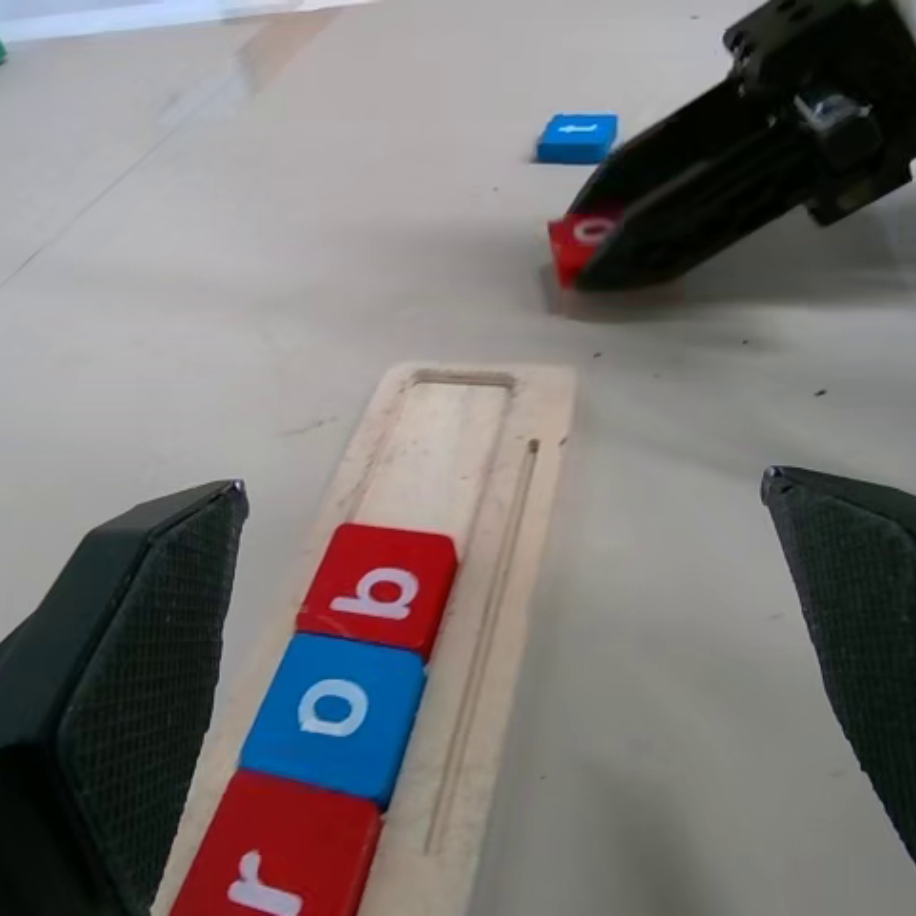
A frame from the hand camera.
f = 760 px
- open gripper how much for the blue block at pixel [336, 714], in cm?
- The width of the blue block at pixel [336, 714] is 3.1 cm.
- For this image, determine the depth of the blue block at pixel [336, 714]. [cm]
- The range from the camera to the blue block at pixel [336, 714] is 14.8 cm.
- How far away does the red letter block at pixel [384, 581] sit from the point where this was shot, in cm?
- The depth at the red letter block at pixel [384, 581] is 17.1 cm.
- Let me know the depth of the long pale wooden tray. [cm]
- The distance between the lens and the long pale wooden tray is 21.0 cm.
